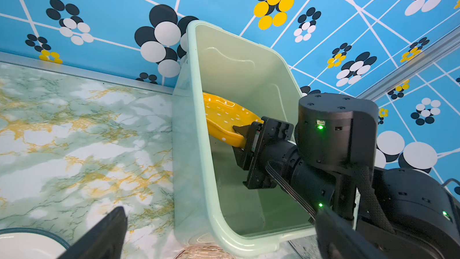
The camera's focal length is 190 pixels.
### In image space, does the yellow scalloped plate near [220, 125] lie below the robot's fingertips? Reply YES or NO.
NO

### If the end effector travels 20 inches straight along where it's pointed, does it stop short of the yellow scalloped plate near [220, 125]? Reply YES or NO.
NO

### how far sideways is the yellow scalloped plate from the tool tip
Right 0.2 inches

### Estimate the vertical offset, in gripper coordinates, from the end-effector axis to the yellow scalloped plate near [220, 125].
Down 3.5 inches

